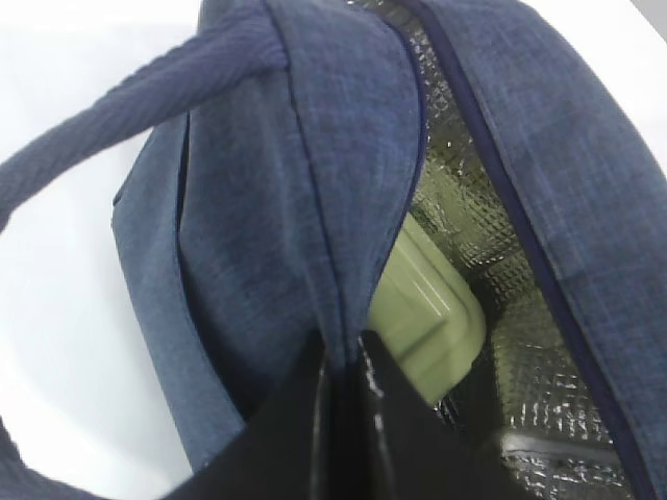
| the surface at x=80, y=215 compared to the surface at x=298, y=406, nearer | The surface at x=298, y=406 |
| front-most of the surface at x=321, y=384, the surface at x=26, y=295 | The surface at x=321, y=384 |
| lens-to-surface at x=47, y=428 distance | 10 inches |
